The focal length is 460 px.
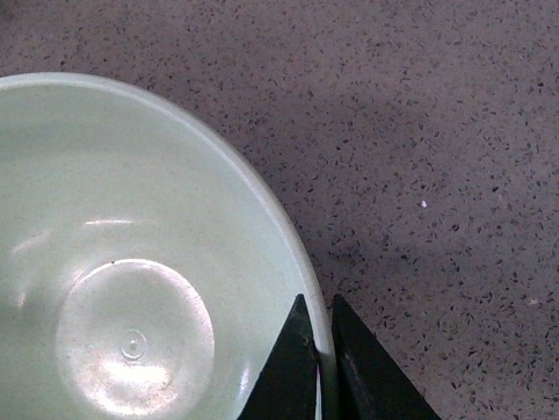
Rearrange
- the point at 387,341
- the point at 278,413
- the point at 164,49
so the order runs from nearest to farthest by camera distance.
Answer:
the point at 278,413 < the point at 387,341 < the point at 164,49

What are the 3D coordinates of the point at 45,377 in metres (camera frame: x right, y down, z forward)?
(-0.072, 0.052, 0.141)

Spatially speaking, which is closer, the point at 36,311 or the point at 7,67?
the point at 36,311

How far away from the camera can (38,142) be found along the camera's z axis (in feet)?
0.37

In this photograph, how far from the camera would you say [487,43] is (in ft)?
0.68

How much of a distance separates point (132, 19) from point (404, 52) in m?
0.14

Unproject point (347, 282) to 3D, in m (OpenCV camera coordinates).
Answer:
(0.026, 0.028, 0.180)

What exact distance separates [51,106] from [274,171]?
112 millimetres

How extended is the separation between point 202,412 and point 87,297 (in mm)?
50

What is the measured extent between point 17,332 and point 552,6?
0.26 meters

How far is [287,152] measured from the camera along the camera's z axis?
20.0cm

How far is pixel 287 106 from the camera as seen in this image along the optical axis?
0.21 meters

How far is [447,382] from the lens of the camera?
0.17m

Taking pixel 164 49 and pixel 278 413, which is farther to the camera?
pixel 164 49

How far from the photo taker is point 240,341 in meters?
0.14

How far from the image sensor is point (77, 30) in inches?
9.14

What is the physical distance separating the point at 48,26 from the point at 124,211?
15.7cm

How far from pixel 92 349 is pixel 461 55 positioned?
192 mm

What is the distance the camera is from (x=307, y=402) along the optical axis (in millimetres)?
69

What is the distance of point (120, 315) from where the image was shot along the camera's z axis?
14.4 cm

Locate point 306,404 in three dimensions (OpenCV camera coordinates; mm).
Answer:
(4, 29, 69)

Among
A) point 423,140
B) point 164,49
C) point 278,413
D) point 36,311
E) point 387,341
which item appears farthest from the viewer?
point 164,49

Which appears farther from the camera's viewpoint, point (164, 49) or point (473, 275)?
point (164, 49)
